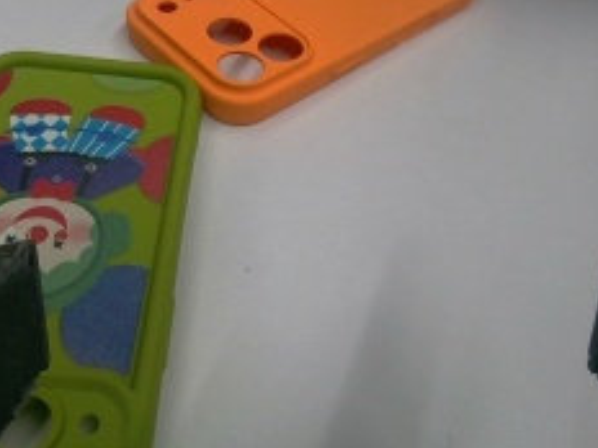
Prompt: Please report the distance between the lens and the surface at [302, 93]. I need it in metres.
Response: Roughly 0.21 m

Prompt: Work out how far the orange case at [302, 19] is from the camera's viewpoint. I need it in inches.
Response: Roughly 9 in

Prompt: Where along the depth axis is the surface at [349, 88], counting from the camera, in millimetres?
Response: Roughly 218 mm

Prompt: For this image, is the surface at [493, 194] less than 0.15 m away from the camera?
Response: No

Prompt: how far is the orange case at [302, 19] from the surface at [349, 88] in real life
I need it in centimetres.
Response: Roughly 3 cm

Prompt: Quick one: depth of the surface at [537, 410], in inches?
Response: Roughly 6 in

